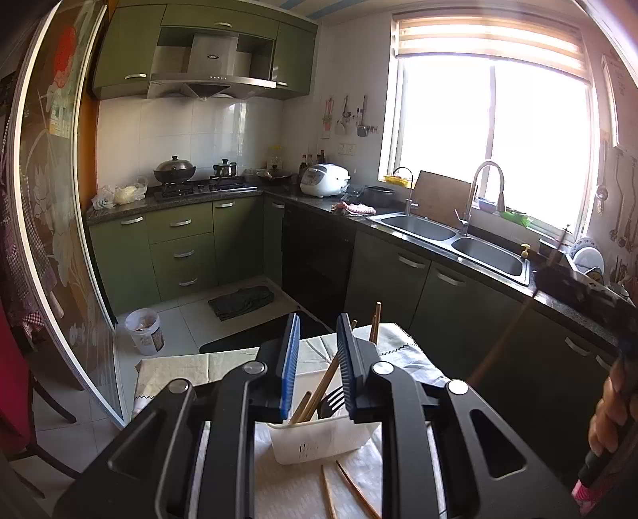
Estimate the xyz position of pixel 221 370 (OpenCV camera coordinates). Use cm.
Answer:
(-18.1, 20.5, 40.7)

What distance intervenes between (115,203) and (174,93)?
954mm

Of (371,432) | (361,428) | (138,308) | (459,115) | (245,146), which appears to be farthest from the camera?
(245,146)

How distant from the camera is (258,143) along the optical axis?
204.8cm

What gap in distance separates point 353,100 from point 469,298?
62.59 inches

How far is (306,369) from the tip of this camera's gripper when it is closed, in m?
0.350

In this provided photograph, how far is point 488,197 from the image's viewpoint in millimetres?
1156

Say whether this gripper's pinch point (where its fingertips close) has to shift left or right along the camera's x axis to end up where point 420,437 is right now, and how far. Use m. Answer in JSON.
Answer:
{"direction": "right", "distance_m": 0.027}

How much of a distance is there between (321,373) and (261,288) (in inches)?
67.91

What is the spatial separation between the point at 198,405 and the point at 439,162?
1675 mm

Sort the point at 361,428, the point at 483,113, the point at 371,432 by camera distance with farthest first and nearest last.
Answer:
the point at 483,113 > the point at 371,432 > the point at 361,428

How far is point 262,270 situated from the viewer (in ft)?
6.531

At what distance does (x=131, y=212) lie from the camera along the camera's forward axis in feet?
3.739

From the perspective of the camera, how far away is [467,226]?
1090 mm

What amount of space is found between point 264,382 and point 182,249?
5.406ft

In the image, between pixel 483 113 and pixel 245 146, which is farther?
pixel 245 146

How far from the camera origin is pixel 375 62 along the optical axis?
131.2cm

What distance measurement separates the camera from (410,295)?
0.987 metres

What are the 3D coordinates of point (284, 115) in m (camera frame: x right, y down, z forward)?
(-0.314, -1.406, 2.064)

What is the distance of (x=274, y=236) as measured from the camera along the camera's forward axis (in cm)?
173.0

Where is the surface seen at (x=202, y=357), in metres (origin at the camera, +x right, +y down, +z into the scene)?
(-0.228, 0.192, 0.427)

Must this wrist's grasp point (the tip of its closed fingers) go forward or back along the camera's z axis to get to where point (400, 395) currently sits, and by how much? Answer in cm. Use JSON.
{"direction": "back", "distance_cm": 6.7}

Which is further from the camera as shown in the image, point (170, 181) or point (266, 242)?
point (266, 242)

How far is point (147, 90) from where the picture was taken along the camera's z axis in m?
1.090

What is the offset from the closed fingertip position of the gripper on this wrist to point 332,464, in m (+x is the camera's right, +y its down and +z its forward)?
(0.023, 0.257, 0.134)

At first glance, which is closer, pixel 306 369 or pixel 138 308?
pixel 306 369

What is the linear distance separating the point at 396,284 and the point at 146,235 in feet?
4.751
